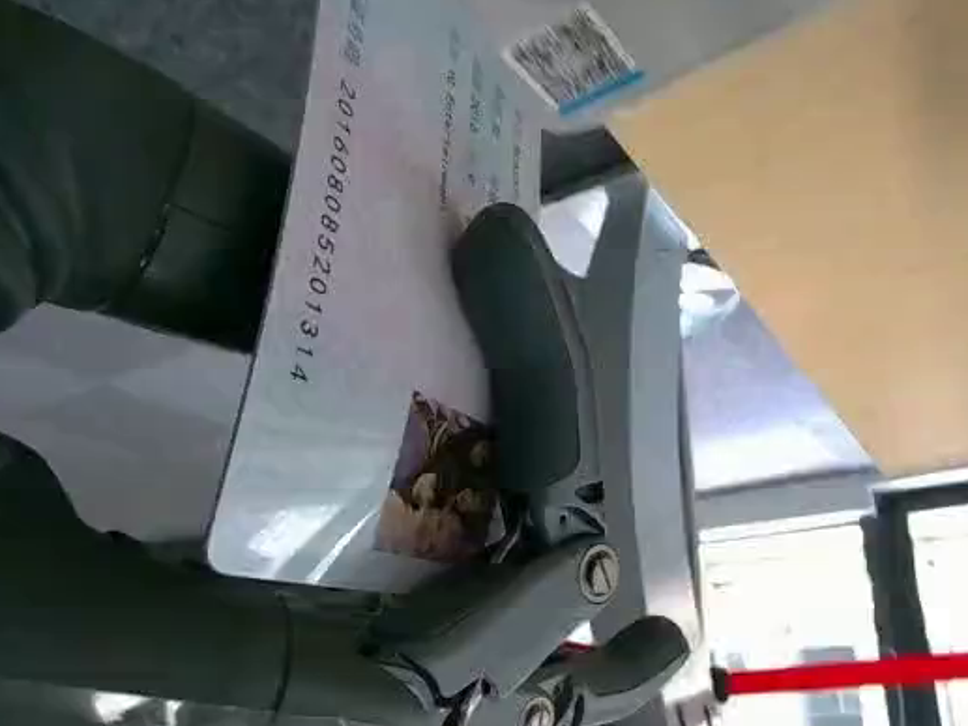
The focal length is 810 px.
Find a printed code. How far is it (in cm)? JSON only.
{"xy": [570, 58], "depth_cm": 17.1}
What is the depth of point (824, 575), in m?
3.384
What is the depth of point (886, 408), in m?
0.449
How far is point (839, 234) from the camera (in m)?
0.291
